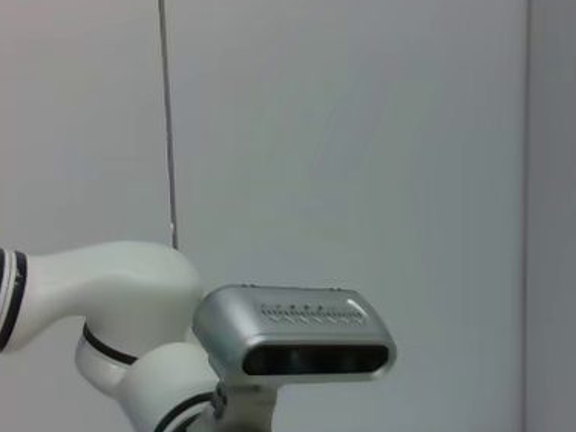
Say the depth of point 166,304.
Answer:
55.5 centimeters, roughly.
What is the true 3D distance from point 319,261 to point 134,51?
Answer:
~25.5 centimeters
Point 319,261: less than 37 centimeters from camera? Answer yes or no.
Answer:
no
